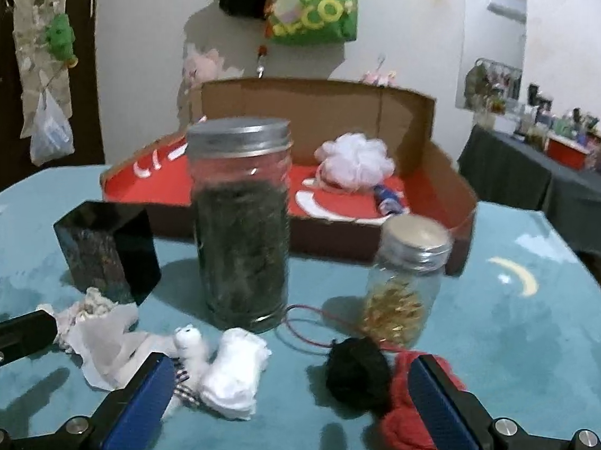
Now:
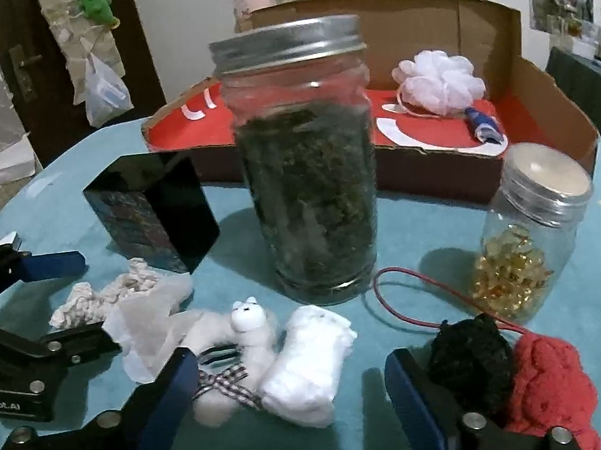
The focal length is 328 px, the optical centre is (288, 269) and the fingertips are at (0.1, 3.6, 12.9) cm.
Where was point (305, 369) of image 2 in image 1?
[234, 371]
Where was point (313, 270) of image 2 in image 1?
[238, 304]
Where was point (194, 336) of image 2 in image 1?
[143, 351]
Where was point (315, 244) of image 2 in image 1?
[241, 284]
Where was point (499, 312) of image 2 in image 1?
[385, 339]
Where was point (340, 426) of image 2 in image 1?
[260, 417]
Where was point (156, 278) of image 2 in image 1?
[108, 305]
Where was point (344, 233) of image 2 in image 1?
[264, 276]
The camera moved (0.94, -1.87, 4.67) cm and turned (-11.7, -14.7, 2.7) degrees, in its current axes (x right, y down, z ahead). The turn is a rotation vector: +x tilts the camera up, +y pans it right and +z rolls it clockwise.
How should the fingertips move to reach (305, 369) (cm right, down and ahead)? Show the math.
Same point in image 1: (234, 371)
Lens distortion: small
Corrected for the turn = (234, 371) rotated by (11.7, 14.7, -2.7) degrees = (323, 301)
Disparity in y = 301 − 369 = -68 px
Pixels from centre = 301 − 269 = 32 px
Depth = (focal length × move down − pixels from centre × move ahead) / disparity = (328 × (-1.87) − 32 × 4.67) / (-68) = (-613.36 − 149.44) / (-68) = -762.8 / (-68) = 11.2 cm
Right of the camera = (x − centre x) × depth / focal length = (305 − 288) × 11.2 / 328 = 0.6 cm
Down from the camera = (y − centre y) × depth / focal length = (369 − 269) × 11.2 / 328 = 3.4 cm
From the fingertips = (right, down, depth) − fingertips = (0.6, 3.4, 11.2) − (0.1, 3.6, 12.9) = (0.5, -0.2, -1.7) cm
Between the fingers? yes
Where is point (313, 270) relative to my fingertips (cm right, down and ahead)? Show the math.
Same point in image 1: (238, 304)
Lens distortion: small
Corrected for the turn = (238, 304) rotated by (11.7, 14.7, -2.7) degrees = (323, 237)
Disparity in y = 237 − 270 = -33 px
Pixels from centre = 237 − 269 = -32 px
Depth = (focal length × move down − pixels from centre × move ahead) / disparity = (328 × (-1.87) − (-32) × 4.67) / (-33) = (-613.36 − (-149.44)) / (-33) = -463.92 / (-33) = 14.1 cm
Right of the camera = (x − centre x) × depth / focal length = (313 − 288) × 14.1 / 328 = 1.1 cm
Down from the camera = (y − centre y) × depth / focal length = (270 − 269) × 14.1 / 328 = 0.0 cm
From the fingertips = (right, down, depth) − fingertips = (1.1, 0.0, 14.1) − (0.1, 3.6, 12.9) = (1.0, -3.6, 1.2) cm
Between the fingers? no
